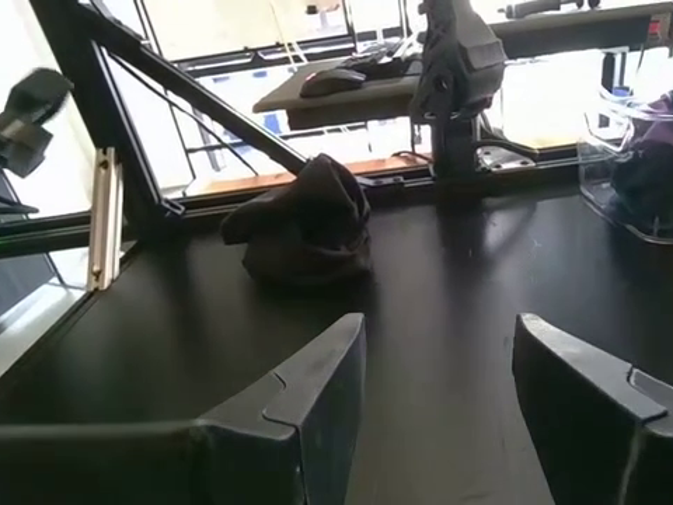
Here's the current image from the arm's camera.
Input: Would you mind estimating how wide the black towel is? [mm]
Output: 118 mm
